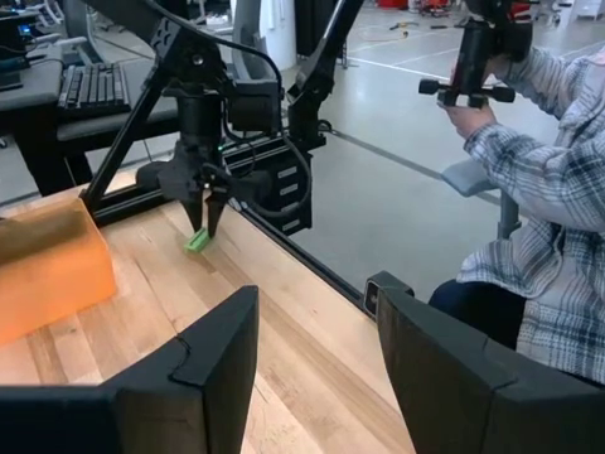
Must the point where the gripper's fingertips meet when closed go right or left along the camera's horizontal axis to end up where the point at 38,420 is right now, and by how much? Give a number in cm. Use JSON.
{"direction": "left", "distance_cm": 2.8}

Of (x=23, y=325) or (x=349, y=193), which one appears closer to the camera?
(x=23, y=325)

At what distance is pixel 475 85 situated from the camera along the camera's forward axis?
546 millimetres

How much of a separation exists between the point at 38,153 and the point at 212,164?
519 millimetres

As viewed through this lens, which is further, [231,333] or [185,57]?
[185,57]

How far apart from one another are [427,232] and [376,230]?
0.754 ft

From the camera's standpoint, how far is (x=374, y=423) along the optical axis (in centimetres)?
36.8

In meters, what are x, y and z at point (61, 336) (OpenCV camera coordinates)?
(-0.280, 0.127, 0.455)

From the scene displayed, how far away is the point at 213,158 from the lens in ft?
1.773

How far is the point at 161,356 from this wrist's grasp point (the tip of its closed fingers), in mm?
51

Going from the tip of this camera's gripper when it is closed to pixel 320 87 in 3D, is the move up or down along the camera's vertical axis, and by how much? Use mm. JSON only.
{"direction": "up", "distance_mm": 281}

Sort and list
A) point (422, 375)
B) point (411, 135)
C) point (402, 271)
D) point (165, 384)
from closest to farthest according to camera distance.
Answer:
point (165, 384)
point (422, 375)
point (402, 271)
point (411, 135)

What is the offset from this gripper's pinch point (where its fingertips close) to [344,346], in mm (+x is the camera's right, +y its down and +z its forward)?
(40, 107, 329)

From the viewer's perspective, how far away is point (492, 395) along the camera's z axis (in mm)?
59

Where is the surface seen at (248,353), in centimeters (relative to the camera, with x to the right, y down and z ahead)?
(-1.2, 2.8, 9.0)

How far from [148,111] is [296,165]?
332mm

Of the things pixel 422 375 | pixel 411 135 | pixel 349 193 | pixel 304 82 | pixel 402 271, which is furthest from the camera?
pixel 411 135

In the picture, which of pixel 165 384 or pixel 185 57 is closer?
pixel 165 384

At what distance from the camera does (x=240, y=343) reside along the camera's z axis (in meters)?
0.081

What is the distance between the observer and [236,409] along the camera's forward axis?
0.261 feet

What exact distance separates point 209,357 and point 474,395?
0.042 meters

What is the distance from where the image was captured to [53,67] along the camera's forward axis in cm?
95.8

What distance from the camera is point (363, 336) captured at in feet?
1.472

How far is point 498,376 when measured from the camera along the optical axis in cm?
6.2

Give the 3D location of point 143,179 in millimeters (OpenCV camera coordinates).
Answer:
(-226, -67, 566)

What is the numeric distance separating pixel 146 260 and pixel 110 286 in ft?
0.248

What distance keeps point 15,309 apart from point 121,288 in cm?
12.0
